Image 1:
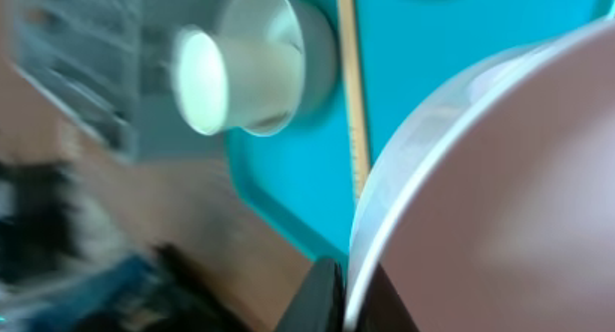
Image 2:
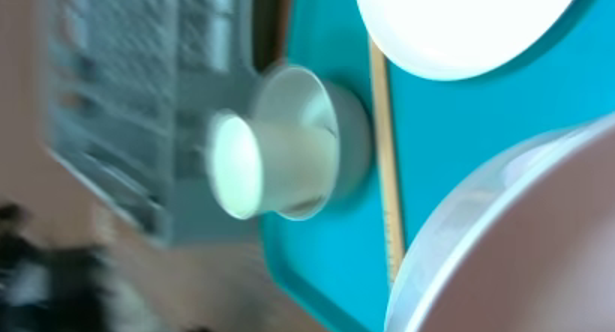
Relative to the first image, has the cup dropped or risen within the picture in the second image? dropped
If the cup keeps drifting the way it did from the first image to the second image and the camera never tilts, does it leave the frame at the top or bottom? bottom
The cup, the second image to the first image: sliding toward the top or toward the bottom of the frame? toward the top
